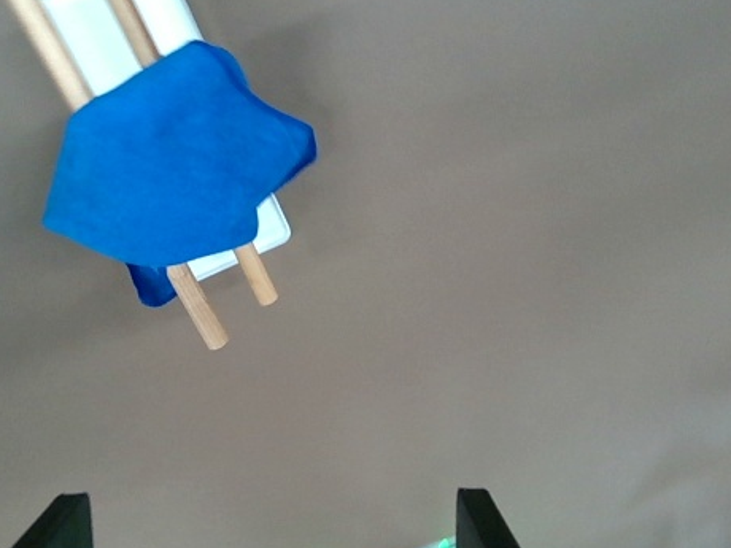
how far away is point column 237, row 518 from the camera in this shot
Answer:
Roughly 62.7 cm from the viewpoint.
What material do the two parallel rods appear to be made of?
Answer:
Wood
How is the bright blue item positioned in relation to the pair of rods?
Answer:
Draped over them
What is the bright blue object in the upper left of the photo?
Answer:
A cloth
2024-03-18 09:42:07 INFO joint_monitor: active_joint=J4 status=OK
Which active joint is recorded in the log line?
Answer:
J4
What distance is the towel at column 177, row 159 from the camera at?
Answer:
Close to 34.7 cm.
How far is the spot at column 159, row 0 from where the picture was taken?
Answer:
Around 42.0 cm.
